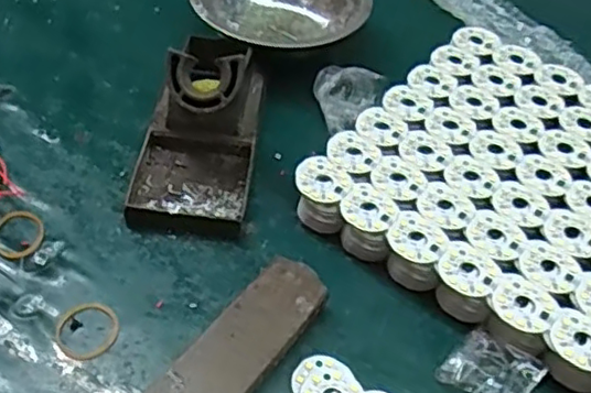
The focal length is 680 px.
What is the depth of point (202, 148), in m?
0.385
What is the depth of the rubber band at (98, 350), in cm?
35.1
